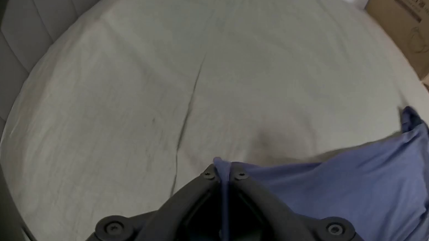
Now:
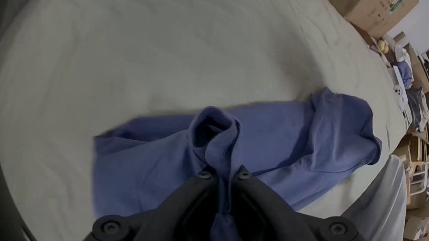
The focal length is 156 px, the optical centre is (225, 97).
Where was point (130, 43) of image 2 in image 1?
hidden
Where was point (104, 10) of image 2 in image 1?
[216, 123]
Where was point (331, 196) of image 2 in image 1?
out of view
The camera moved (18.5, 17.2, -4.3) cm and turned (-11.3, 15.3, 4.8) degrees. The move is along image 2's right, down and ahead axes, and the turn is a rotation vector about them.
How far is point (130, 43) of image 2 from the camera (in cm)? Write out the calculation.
Same point in image 1: hidden, so can't triangulate
Estimated depth ≈ 20.5 cm
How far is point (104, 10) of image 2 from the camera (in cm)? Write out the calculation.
Same point in image 1: (216, 123)
Lens distortion: too large to triangulate
Estimated depth ≈ 21.7 cm
